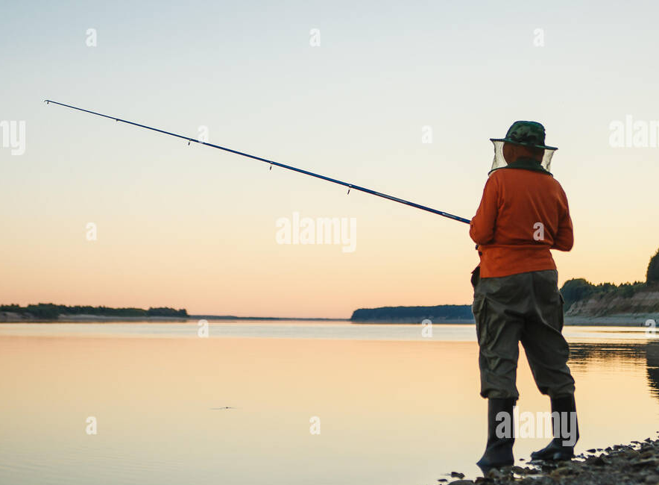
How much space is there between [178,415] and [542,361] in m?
4.94

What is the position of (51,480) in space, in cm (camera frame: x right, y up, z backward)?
(-228, -194, -598)

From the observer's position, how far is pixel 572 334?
44.8m

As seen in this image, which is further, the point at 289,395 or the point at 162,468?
the point at 289,395

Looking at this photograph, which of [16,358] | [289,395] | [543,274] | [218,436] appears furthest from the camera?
[16,358]

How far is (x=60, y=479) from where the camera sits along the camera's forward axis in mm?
5993

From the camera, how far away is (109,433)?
315 inches

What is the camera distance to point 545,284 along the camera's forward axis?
6.07 metres

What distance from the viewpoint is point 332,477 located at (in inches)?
240

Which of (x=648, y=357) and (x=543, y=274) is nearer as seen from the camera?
(x=543, y=274)

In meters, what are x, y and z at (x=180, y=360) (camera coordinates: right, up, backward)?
(-3.79, -3.01, -18.80)

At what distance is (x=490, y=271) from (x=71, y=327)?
55852 mm

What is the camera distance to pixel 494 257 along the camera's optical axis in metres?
6.17

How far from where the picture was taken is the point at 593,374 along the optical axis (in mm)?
14799

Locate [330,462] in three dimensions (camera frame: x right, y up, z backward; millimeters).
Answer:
(10, -1987, -6646)

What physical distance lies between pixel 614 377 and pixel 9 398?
10.7 m

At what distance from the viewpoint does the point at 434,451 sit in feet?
23.4

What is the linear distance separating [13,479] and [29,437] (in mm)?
1884

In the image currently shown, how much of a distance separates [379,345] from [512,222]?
23.5m

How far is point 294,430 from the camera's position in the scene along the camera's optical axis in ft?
27.4

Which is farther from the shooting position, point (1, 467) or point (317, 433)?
point (317, 433)

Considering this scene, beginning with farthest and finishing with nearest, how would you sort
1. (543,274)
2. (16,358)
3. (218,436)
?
(16,358)
(218,436)
(543,274)

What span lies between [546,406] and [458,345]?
1949 centimetres
